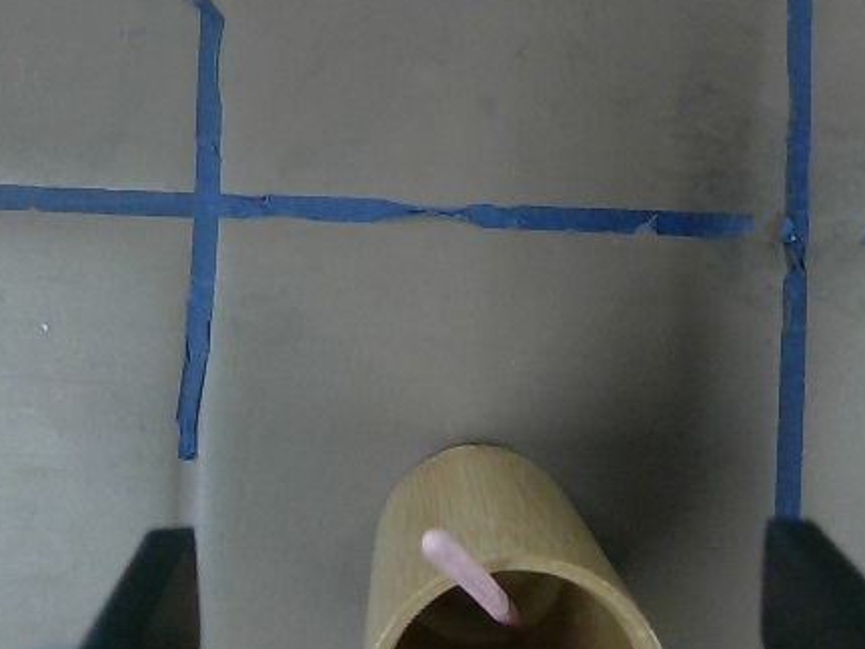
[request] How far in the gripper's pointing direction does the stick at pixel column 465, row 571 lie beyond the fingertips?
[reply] 7.5 cm
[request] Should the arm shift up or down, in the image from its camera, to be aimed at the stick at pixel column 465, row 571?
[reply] down
